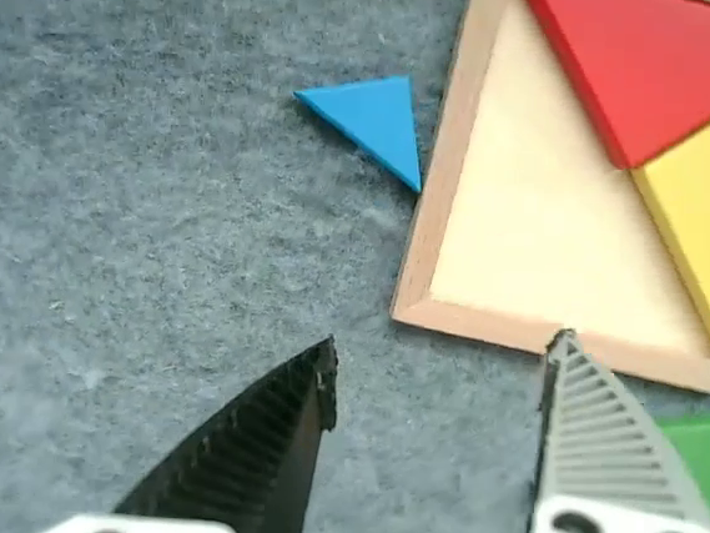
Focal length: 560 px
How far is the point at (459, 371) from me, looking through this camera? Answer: Approx. 18.9 cm
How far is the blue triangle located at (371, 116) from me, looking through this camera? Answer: Approx. 16.7 cm
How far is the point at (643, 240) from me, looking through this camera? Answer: Approx. 18.0 cm
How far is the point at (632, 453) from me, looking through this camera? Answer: Approx. 8.4 cm
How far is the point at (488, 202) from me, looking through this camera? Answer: Approx. 17.6 cm
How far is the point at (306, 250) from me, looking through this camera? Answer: Approx. 18.0 cm
